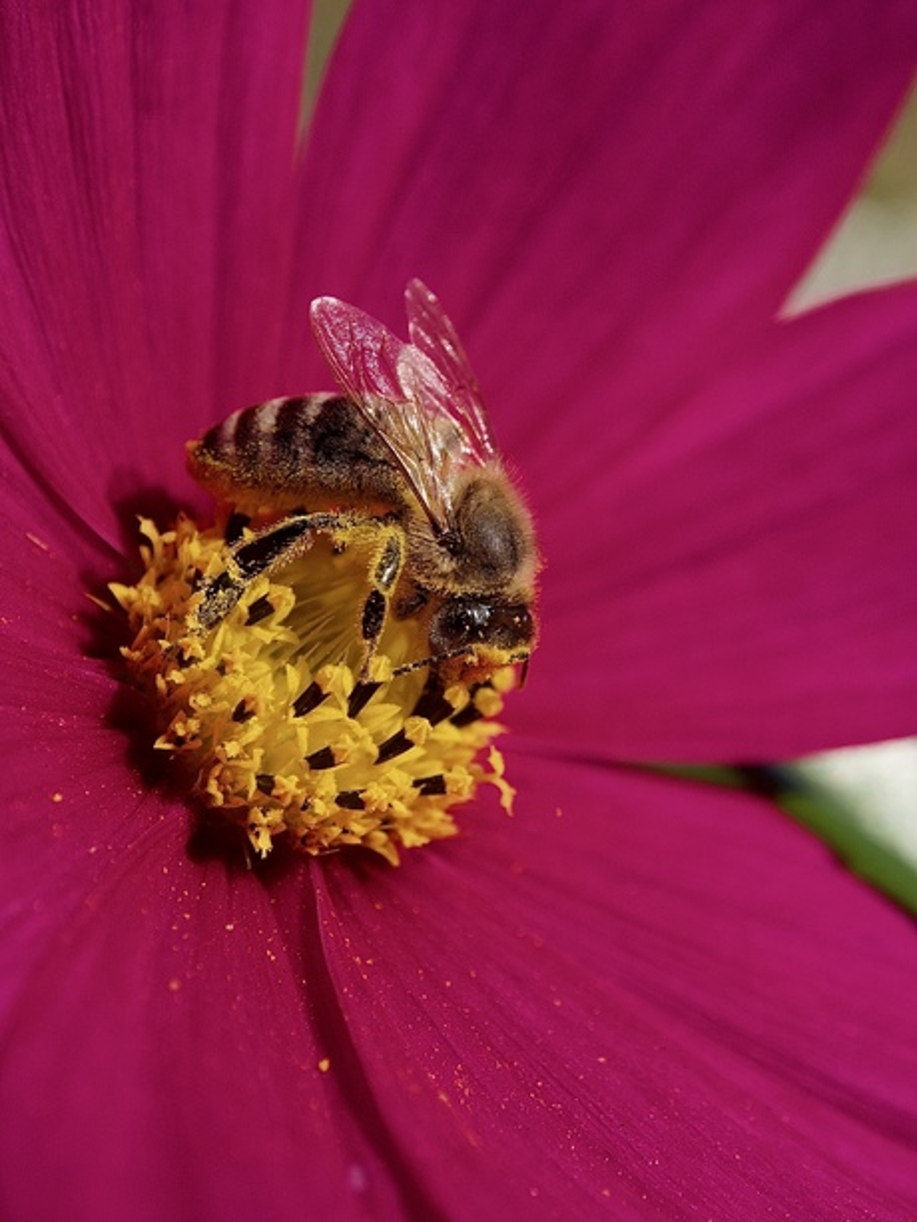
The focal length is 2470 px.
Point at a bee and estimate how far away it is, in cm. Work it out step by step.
Location: (383, 491)
Opposite edges: (311, 304), (523, 662)
Size in the image = √((523 - 311)² + (662 - 304)²) = 416 px
Actual size ≈ 1.4 cm
Depth = focal length · actual size / size in the image = 2470 · 1.4 / 416 = 8.3 cm
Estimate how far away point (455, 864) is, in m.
0.093
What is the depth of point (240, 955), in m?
0.080
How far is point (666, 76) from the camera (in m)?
0.098
